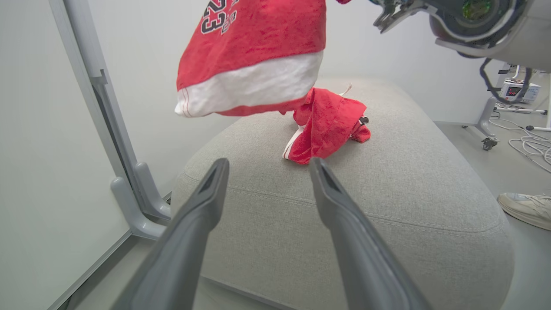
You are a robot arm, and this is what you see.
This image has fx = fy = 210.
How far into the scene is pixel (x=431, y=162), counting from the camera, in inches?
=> Estimated at 13.2 in.
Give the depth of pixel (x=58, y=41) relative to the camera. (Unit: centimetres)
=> It's 37.5 cm away.
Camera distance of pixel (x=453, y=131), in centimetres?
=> It's roughly 126.6 cm from the lens.
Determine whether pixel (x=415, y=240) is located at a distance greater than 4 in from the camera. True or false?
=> True.
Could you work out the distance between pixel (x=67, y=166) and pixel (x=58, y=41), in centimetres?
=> The distance is about 24.9 cm.
